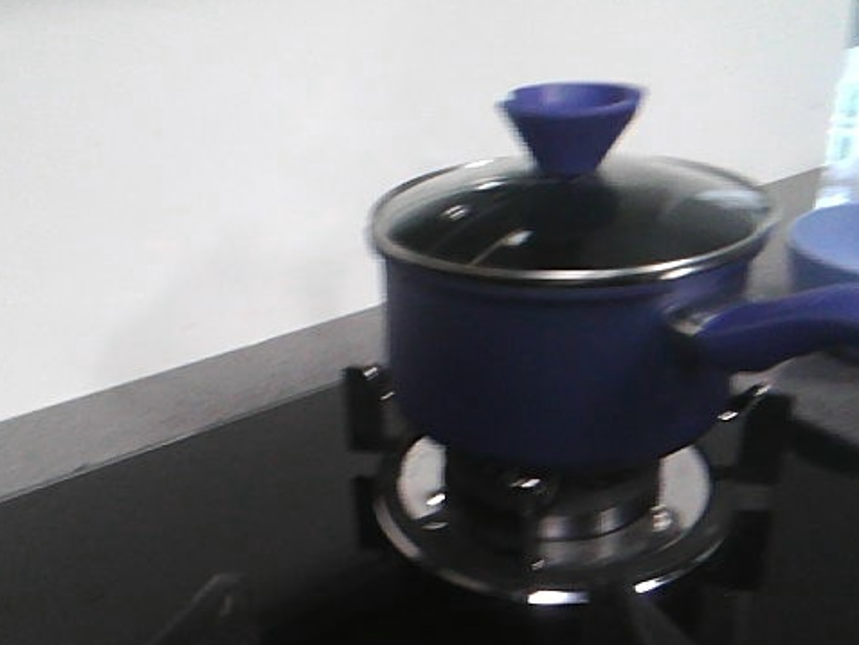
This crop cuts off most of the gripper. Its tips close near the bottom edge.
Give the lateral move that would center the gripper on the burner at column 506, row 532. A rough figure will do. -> Should be 41 millimetres right.
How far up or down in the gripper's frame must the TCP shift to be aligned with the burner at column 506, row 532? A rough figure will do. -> The up/down offset of the burner at column 506, row 532 from the tool axis, in gripper coordinates, is 123 millimetres down.
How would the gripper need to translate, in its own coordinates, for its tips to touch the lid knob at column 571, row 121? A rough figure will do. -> The move is 60 millimetres right, 48 millimetres up and 252 millimetres forward.
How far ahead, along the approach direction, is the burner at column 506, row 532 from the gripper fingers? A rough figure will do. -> Estimated 243 millimetres.
